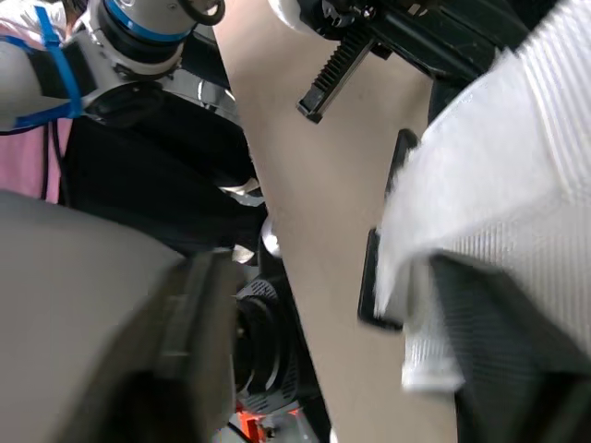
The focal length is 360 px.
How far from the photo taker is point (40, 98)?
242 millimetres

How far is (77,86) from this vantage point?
0.254 m

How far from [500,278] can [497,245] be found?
2.0 centimetres

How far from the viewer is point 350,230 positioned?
0.679 ft

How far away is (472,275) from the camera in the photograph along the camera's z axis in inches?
3.03

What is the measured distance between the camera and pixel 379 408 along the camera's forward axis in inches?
7.18

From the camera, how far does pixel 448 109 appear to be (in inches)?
4.67

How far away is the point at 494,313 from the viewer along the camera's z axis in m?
0.068

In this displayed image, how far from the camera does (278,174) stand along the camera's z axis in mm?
257

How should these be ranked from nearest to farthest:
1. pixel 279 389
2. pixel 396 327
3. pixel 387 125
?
pixel 396 327, pixel 387 125, pixel 279 389

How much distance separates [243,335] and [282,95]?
0.186 meters

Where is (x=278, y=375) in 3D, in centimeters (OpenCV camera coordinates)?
(-1.5, 12.2, 29.3)

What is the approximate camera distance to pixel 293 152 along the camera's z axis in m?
0.250

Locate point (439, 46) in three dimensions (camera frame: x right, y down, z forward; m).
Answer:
(0.048, -0.060, 0.121)

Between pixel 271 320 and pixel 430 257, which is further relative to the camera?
pixel 271 320

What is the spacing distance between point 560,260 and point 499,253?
1.3cm

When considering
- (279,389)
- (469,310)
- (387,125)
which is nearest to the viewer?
(469,310)

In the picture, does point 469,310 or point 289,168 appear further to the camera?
point 289,168

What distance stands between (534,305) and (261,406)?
0.908ft

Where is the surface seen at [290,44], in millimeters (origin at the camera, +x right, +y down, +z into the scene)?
(-5, -134, 267)

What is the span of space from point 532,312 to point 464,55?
0.284ft

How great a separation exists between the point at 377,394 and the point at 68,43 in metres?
0.301

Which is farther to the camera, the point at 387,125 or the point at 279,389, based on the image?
the point at 279,389
